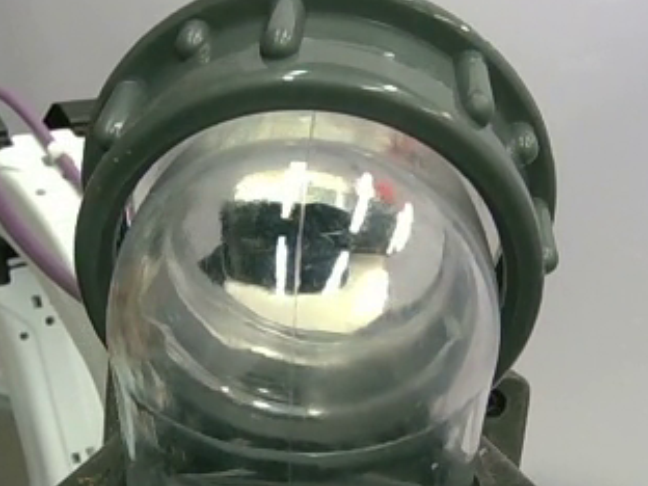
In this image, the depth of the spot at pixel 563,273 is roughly 71 cm.
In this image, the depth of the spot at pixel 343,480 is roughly 9 cm.
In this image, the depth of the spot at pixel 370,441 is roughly 9 cm.
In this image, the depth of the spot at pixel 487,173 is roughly 10 cm.
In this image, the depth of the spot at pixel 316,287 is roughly 9 cm.
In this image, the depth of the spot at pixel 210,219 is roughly 9 cm.
